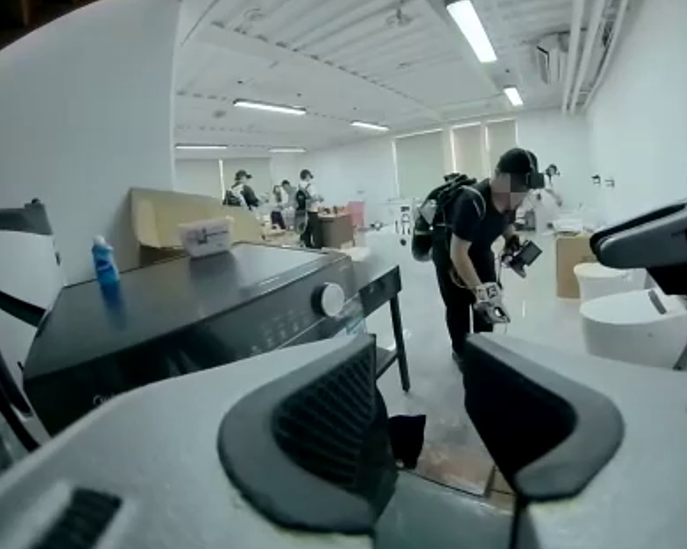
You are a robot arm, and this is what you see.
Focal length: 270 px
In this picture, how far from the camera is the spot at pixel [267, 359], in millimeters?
Its depth is about 102mm.

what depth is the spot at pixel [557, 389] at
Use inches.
The spot at pixel [557, 389] sits about 2.3in away.

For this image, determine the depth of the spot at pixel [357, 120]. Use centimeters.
Roughly 445.8cm.

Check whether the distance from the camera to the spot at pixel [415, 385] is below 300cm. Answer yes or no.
Yes

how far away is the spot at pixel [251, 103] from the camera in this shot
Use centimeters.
It's about 339.4cm away.

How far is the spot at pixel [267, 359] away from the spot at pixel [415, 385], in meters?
1.826m or so.

